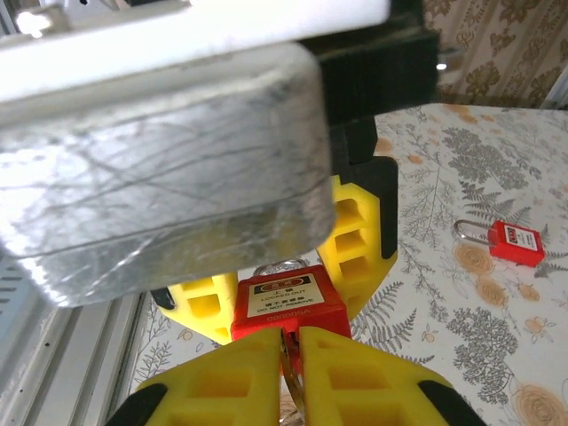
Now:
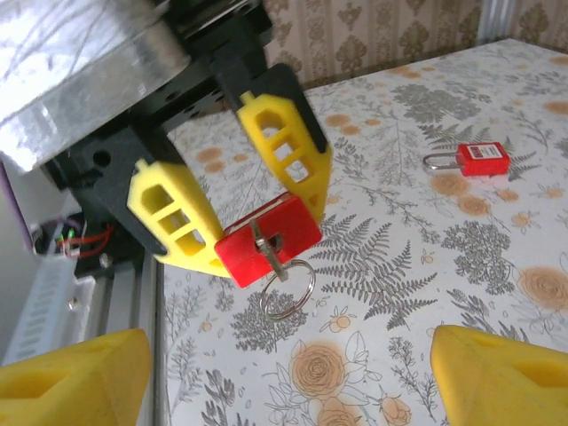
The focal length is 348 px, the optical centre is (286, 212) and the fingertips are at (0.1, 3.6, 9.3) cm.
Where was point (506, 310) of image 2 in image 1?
[492, 423]
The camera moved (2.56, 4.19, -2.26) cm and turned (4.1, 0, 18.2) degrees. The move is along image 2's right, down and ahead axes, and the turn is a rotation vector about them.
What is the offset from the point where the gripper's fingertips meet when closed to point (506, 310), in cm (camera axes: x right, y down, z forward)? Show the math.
Same point in image 1: (492, 423)
Lens distortion: small
With the camera's turn undone = (492, 423) rotated by (-4.1, 0, -18.2) degrees = (562, 379)
Shift in y = 379 − 310 = 69 px
Pixels from centre = 379 − 212 = 167 px
Depth = (focal length × move down − pixels from centre × move ahead) / shift = (348 × 4.19 − 167 × (-2.26)) / 69 = (1458.12 − (-377.42)) / 69 = 1835.54 / 69 = 26.6 cm
Right of the camera ≈ 17.0 cm
Down from the camera ≈ 7.6 cm
From the fingertips = (right, down, depth) − fingertips = (17.0, 7.6, 26.6) − (0.1, 3.6, 9.3) = (16.9, 4.0, 17.3) cm
Between the fingers? no
